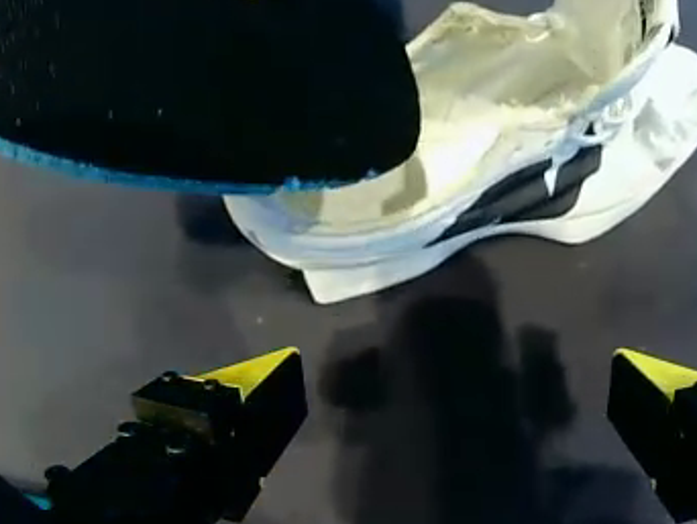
Compute the depth of pixel 651,282 in camera coordinates. Answer: 21.5 cm.
Using depth, how far is pixel 304,31 from pixel 532,160? Answer: 11.0 cm.
Farther one, pixel 532,160 or pixel 528,11? Answer: Pixel 528,11.
How far is it from pixel 302,98 over to pixel 288,84? Answer: 0.4 cm.
Tell me the distance from the viewpoint to pixel 304,31. Answer: 8.6 cm.
Depth reading at pixel 447,233? Answer: 19.8 cm.
